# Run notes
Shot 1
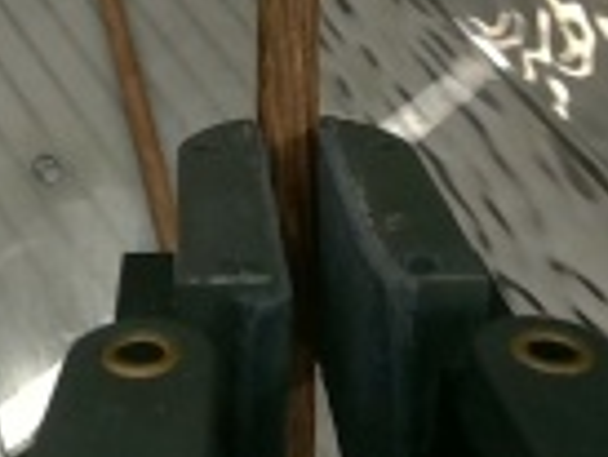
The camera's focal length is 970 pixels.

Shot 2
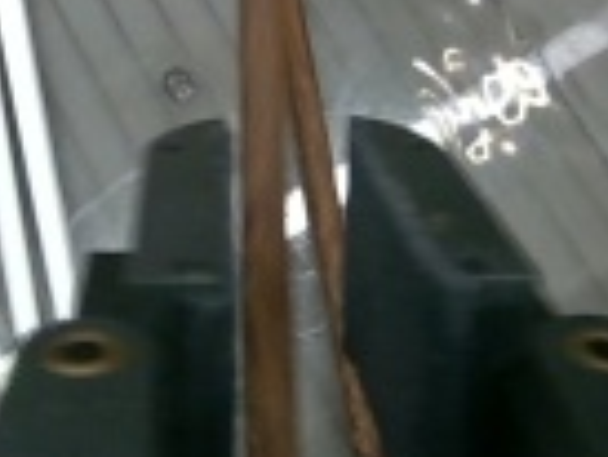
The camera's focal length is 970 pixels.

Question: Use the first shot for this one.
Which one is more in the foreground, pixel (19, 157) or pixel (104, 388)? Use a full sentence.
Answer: Between pixel (19, 157) and pixel (104, 388), the one closer to the camera is pixel (104, 388).

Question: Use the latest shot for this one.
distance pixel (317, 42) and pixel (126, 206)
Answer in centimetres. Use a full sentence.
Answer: As the crow flies, pixel (317, 42) to pixel (126, 206) is 5.7 cm.

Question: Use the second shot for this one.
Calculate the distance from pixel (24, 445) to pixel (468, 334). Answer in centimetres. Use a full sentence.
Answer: The estimated distance from pixel (468, 334) to pixel (24, 445) is 3.3 cm.

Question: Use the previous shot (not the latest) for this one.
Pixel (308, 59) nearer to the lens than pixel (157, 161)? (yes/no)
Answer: Yes.

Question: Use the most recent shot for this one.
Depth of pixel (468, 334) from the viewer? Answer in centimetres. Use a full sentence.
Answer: Pixel (468, 334) appears at a camera distance of 7.5 cm.

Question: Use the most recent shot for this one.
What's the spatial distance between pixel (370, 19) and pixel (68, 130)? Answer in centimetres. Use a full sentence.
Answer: Pixel (370, 19) and pixel (68, 130) sit about 7.2 cm from each other.

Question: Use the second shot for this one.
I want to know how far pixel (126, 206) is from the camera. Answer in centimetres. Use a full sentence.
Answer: The estimated depth of pixel (126, 206) from the camera is 20.2 cm.

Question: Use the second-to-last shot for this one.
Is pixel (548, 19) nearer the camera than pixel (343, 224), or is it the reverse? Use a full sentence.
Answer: Depth-wise, of pixel (548, 19) and pixel (343, 224), the nearer is pixel (343, 224).

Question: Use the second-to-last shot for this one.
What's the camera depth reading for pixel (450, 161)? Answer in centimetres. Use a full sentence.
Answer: The z-distance from the camera to pixel (450, 161) is 22.3 cm.

